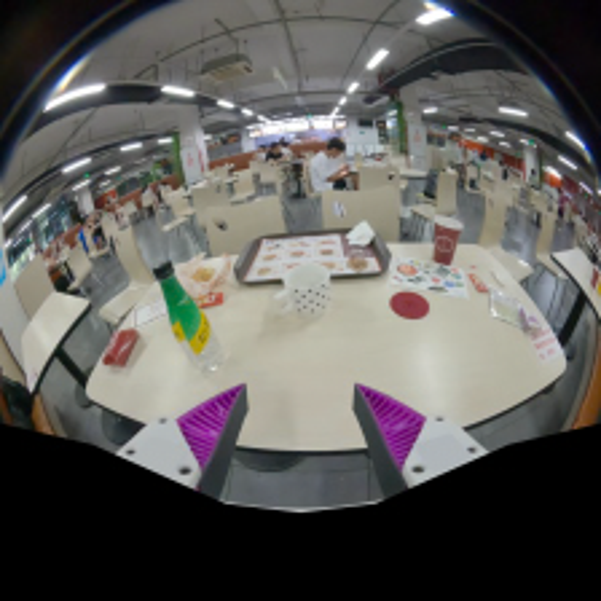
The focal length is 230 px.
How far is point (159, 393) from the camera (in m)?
0.349
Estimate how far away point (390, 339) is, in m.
0.401
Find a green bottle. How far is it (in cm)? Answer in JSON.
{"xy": [191, 325], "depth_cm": 32.8}
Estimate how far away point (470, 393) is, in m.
0.279
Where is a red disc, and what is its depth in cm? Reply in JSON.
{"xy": [409, 304], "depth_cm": 46.7}
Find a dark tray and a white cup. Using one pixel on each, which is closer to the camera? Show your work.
Dark tray: pixel (379, 248), depth ≈ 62.1 cm
White cup: pixel (307, 291), depth ≈ 41.6 cm
Comparison: 41.6 < 62.1
Closer: white cup
